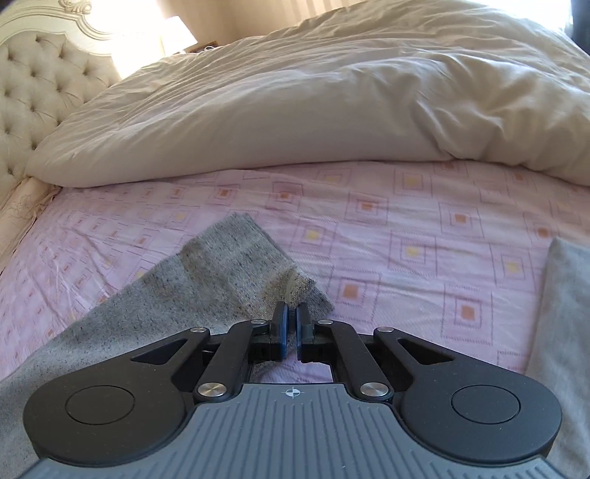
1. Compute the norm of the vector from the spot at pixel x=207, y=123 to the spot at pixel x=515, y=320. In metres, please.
It comes to 0.382 m.
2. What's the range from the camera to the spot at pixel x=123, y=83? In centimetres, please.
I'd say 81.7 cm.
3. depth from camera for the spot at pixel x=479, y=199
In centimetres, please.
The spot at pixel x=479, y=199 sits about 20.0 cm away.
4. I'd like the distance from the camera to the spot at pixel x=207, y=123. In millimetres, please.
Around 321 mm.
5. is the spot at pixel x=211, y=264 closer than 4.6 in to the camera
no
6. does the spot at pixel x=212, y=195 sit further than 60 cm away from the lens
no
